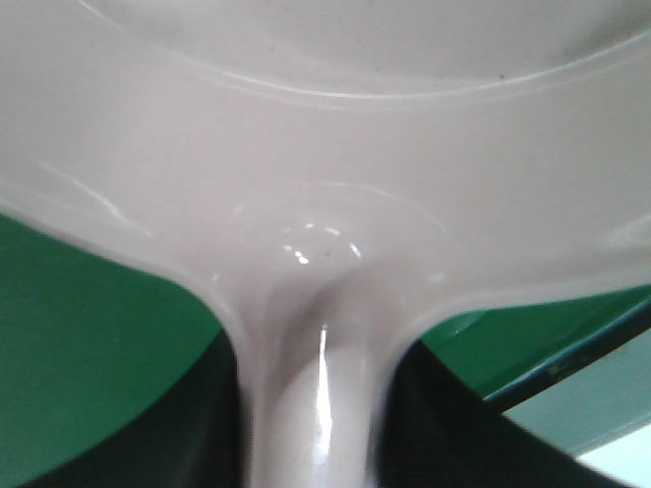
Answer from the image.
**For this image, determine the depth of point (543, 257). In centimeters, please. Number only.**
12.3

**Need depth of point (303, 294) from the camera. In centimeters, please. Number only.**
10.4

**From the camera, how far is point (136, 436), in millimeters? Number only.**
72

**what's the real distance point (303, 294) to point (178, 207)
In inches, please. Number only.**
1.5

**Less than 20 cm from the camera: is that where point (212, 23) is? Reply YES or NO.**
YES

